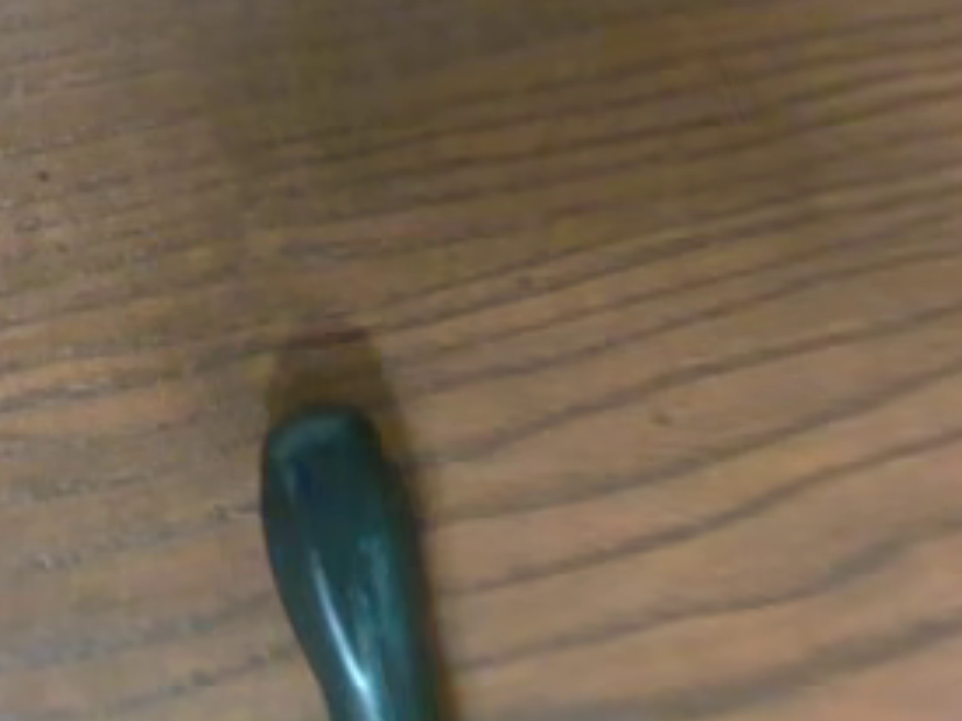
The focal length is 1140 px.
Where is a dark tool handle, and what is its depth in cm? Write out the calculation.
Location: (337, 505)
Edges: (308, 661), (428, 637)
Size in pixels = √((428 - 308)² + (661 - 637)²) = 122 px
True size ≈ 1.9 cm
Depth = focal length · true size / size in pixels = 1140 · 1.9 / 122 = 17.8 cm
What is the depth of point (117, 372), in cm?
18.7
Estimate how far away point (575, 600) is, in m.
0.191
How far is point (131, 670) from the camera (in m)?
0.184
